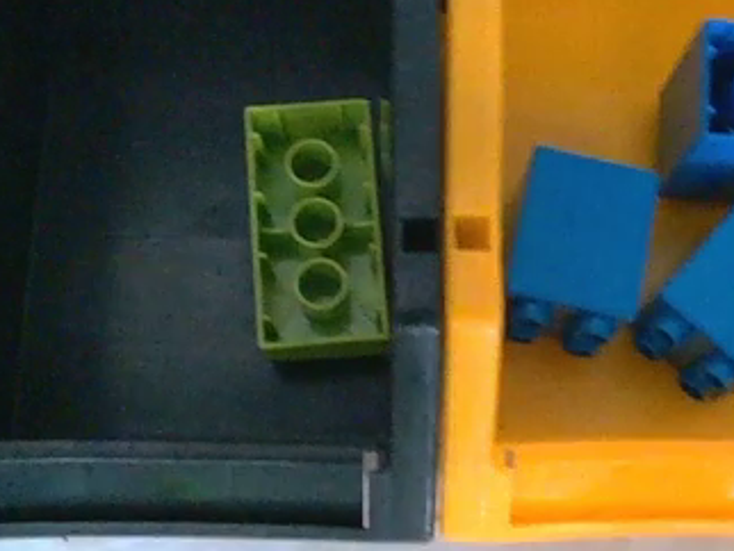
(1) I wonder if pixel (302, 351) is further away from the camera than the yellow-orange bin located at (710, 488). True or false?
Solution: true
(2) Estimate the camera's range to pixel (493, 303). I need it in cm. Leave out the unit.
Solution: 16.4
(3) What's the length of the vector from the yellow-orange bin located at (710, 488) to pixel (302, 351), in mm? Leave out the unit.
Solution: 102
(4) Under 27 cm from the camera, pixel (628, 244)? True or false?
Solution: true
